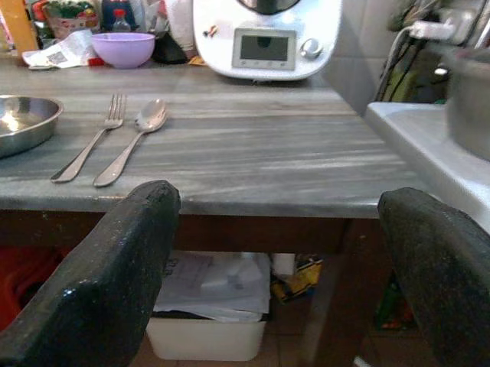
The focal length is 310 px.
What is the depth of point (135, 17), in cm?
77.7
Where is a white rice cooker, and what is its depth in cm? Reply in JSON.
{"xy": [257, 40], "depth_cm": 59.3}
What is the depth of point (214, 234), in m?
0.296
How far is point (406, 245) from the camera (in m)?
0.084
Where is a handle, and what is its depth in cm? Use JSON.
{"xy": [112, 171], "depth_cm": 30.2}
